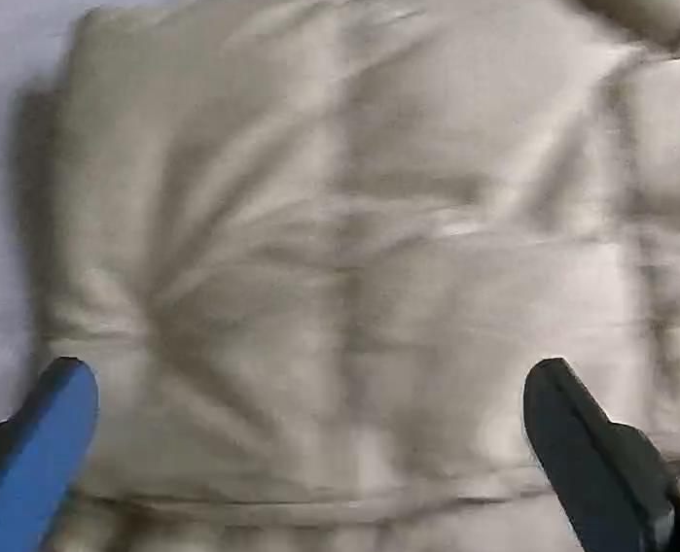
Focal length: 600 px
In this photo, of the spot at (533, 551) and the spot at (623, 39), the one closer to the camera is the spot at (533, 551).
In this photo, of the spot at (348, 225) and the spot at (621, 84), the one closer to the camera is the spot at (348, 225).
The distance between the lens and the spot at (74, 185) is 169 mm.
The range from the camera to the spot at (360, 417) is 160 mm.
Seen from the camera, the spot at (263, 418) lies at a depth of 156 mm.
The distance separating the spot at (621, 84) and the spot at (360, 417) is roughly 162 mm.
